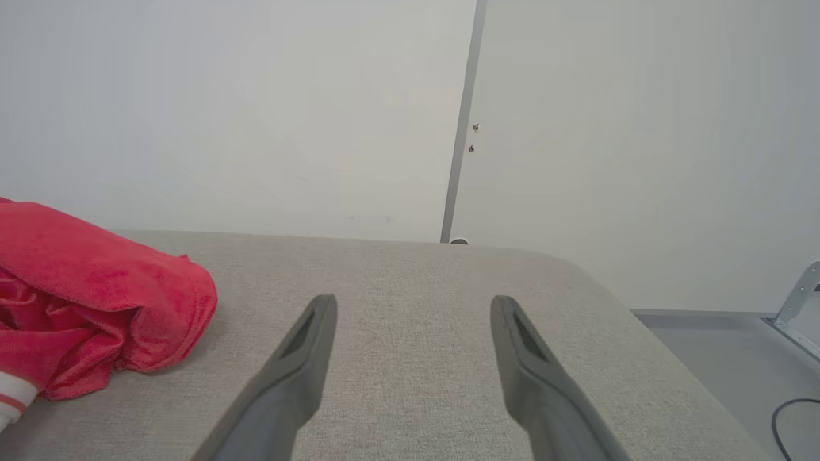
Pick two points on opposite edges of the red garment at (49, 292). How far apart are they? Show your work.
True size: about 9.3 cm
Edge pixels: (29, 381), (67, 215)
Apparent size = sqrt((67 - 29)^2 + (381 - 215)^2) = 170 px
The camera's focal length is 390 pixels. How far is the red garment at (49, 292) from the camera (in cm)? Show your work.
Depth = focal length * true size / apparent size = 390 * 9.3 / 170 = 21.3 cm
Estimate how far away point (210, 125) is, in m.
0.577
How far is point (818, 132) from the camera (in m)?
0.764
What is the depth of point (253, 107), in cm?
57.5
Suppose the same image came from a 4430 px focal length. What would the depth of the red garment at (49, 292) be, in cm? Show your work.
Depth = focal length * true size / apparent size = 4430 * 9.3 / 170 = 242.3 cm
